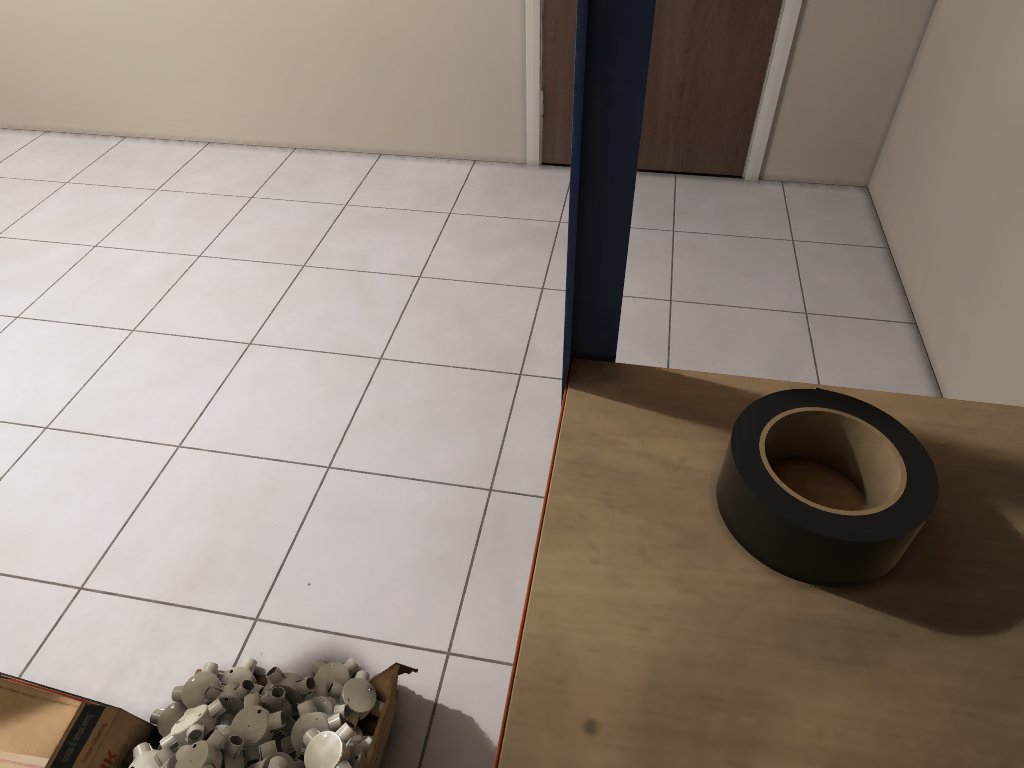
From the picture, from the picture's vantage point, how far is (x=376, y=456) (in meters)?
1.705

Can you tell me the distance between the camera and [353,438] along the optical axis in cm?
174.9

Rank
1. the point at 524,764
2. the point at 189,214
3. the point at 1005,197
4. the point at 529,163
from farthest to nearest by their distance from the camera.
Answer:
1. the point at 529,163
2. the point at 189,214
3. the point at 1005,197
4. the point at 524,764

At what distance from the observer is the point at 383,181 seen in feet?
8.865

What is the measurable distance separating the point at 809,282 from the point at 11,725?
2.211 meters

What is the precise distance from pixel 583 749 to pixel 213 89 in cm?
309.7

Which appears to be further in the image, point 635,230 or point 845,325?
point 635,230

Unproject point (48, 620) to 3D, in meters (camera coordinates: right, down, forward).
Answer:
(-0.952, 0.486, 1.413)

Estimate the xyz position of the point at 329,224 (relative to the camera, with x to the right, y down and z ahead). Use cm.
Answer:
(-65.9, -57.6, 248.4)

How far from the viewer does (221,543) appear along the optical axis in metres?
1.536

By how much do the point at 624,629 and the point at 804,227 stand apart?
233.4cm

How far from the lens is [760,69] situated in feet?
7.800

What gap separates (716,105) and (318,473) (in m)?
1.906

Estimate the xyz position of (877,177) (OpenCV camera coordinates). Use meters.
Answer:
(1.326, -0.749, 2.496)

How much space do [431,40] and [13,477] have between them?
1.936 meters

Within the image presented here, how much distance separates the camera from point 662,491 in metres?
0.450

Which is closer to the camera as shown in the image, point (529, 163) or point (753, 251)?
point (753, 251)

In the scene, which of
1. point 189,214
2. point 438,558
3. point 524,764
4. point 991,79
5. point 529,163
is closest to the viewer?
point 524,764

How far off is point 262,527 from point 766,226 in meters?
1.901

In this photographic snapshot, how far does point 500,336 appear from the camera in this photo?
79.52 inches

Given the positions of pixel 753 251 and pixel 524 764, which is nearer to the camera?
pixel 524 764

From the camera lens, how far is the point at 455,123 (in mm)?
2718

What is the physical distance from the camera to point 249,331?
2.062 m
